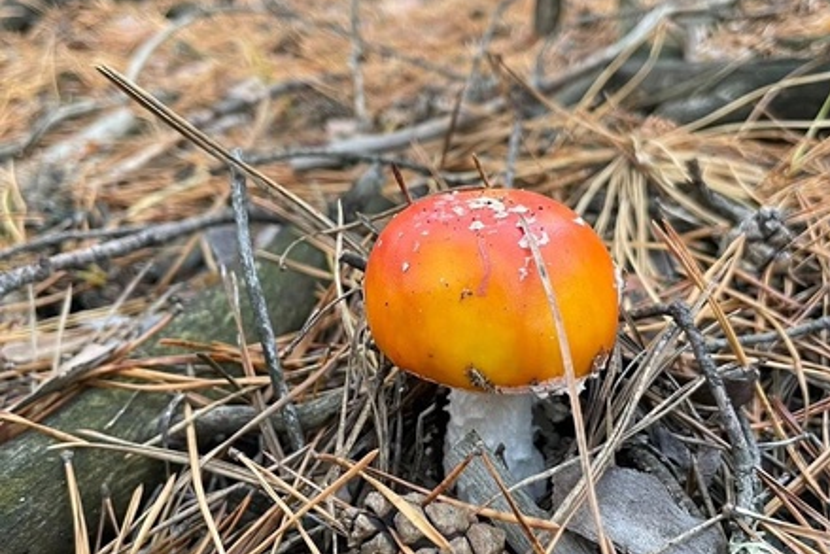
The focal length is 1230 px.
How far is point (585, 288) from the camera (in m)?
0.274
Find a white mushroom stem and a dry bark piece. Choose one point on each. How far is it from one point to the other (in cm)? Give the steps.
White mushroom stem: at (500, 430), depth ≈ 30.0 cm
Dry bark piece: at (645, 519), depth ≈ 27.8 cm
Gap in the image plane ≈ 3.7 cm
Depth gap = 30.0 - 27.8 = 2.2 cm
Straight-line distance = √(gap in the image plane² + depth gap²) = √(3.7² + 2.2²) = 4.3 cm
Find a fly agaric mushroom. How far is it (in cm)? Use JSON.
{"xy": [494, 309], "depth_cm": 26.8}
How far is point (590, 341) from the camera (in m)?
0.275
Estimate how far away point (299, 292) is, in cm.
36.2
